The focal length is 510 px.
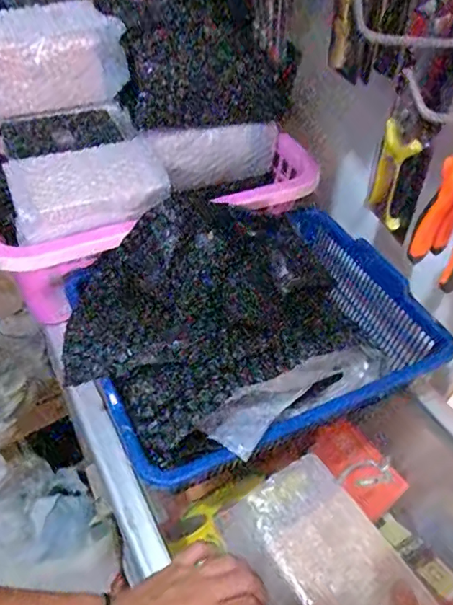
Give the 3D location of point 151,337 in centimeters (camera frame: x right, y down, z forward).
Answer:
(-7.0, 3.2, 47.2)

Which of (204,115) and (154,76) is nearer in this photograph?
(154,76)

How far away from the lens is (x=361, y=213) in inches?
27.88

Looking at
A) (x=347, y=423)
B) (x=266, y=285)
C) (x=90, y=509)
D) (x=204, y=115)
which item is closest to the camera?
(x=266, y=285)

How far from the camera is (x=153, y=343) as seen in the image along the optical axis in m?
0.466

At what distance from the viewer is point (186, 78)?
1.889ft

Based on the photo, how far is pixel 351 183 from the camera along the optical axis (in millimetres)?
709

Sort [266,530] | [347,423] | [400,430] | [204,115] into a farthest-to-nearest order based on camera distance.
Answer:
[400,430] → [347,423] → [204,115] → [266,530]

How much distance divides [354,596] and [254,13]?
56.9 centimetres

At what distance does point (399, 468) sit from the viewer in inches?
30.85

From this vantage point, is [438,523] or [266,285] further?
[438,523]

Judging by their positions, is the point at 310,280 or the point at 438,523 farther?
the point at 438,523

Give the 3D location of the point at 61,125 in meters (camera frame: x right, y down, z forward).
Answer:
(-0.197, -0.211, 0.606)

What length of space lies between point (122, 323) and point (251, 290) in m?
0.133

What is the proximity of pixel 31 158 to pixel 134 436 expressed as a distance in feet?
1.031

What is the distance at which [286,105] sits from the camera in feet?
2.147

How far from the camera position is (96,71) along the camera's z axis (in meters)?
0.621

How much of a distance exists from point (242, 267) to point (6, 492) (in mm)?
945

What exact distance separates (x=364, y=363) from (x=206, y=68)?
0.370 meters

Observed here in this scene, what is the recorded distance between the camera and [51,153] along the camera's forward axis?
1.788 ft

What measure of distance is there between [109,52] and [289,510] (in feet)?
1.795

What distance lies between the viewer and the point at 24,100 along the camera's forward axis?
610mm

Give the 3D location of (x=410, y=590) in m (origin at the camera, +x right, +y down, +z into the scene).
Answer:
(0.130, 0.203, 0.355)
